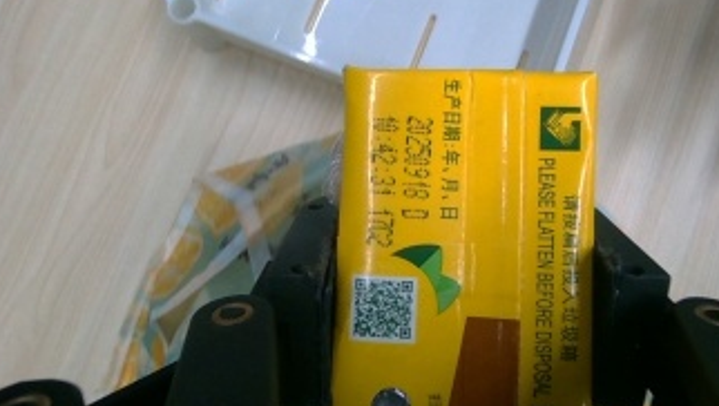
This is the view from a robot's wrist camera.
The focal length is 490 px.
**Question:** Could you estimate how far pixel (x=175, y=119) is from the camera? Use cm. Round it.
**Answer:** 28 centimeters

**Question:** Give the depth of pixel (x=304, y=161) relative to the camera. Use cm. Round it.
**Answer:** 19 centimeters

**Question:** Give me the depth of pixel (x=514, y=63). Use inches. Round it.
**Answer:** 10 inches

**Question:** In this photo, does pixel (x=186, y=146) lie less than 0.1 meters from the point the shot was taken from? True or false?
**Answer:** false

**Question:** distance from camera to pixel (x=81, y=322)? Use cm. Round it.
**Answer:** 27 centimeters

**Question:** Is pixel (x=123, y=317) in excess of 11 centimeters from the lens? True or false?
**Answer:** true

